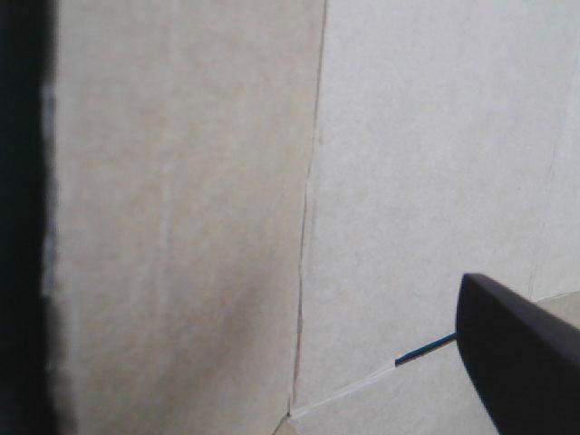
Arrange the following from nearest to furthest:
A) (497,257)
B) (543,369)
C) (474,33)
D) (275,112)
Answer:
(543,369) < (275,112) < (474,33) < (497,257)

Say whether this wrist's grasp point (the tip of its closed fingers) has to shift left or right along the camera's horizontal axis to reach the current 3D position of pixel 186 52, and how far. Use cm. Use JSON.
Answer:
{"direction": "left", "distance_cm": 3.0}

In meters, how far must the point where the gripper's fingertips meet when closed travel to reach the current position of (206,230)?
0.040

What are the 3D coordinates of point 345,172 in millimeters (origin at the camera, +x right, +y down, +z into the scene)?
(23, -9, 172)

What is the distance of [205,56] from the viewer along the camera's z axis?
131 millimetres

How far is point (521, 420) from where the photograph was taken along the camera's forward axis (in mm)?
92

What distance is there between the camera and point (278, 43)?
0.144 m

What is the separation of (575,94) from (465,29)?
114mm

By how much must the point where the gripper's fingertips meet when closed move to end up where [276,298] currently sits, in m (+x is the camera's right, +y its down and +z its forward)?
(-0.005, 0.007, 0.045)

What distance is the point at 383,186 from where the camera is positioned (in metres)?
0.186

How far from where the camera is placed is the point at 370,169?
17.9 cm

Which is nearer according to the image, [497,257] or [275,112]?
[275,112]

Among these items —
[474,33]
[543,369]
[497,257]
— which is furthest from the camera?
[497,257]

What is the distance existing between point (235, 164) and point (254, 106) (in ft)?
0.064

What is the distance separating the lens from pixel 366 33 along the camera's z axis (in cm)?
16.3

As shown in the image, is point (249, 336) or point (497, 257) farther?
point (497, 257)

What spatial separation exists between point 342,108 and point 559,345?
0.347 feet

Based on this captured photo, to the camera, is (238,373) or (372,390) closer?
(238,373)

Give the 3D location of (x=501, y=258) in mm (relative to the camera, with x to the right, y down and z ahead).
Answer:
(121, 36, 254)

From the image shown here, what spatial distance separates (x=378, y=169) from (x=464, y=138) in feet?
0.186

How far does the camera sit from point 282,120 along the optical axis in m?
0.151

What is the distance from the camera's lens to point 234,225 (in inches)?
5.81

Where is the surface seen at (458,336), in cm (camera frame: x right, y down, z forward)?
(4.6, 3.8, 12.0)

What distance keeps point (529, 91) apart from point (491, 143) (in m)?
0.038

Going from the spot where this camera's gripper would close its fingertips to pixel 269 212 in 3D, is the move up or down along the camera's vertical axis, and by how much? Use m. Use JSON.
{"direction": "up", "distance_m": 0.025}

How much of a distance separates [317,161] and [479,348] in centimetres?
8.1

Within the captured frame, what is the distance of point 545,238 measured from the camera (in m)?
0.281
